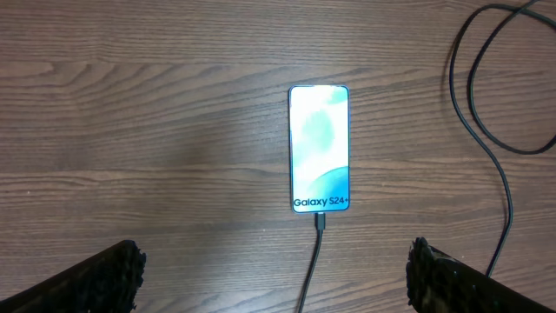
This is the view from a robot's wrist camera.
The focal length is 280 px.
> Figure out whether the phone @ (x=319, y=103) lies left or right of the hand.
To center on the phone, the arm must translate right.
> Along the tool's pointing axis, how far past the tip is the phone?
The approach depth from the fingertips to the phone is about 11in.
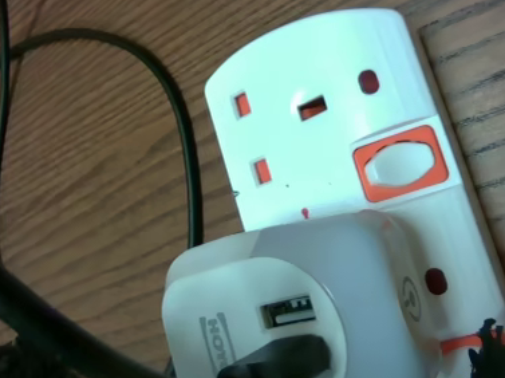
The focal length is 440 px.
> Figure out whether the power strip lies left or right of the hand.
To center on the power strip, the arm must translate right.
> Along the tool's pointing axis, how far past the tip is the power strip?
The approach depth from the fingertips to the power strip is about 2in.
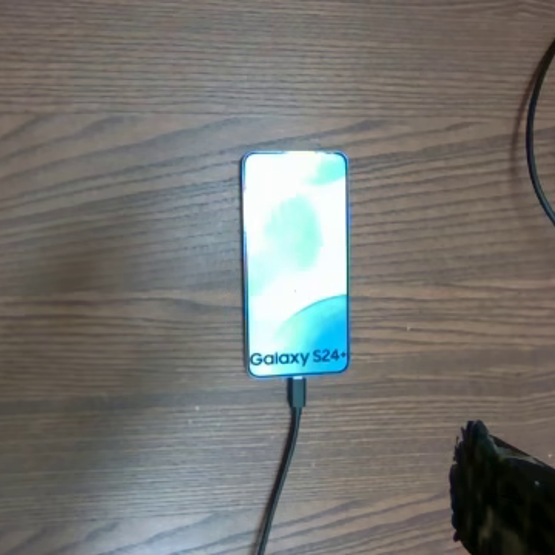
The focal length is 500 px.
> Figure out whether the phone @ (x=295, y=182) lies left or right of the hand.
To center on the phone, the arm must translate right.
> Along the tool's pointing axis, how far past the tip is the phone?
The approach depth from the fingertips to the phone is about 11in.
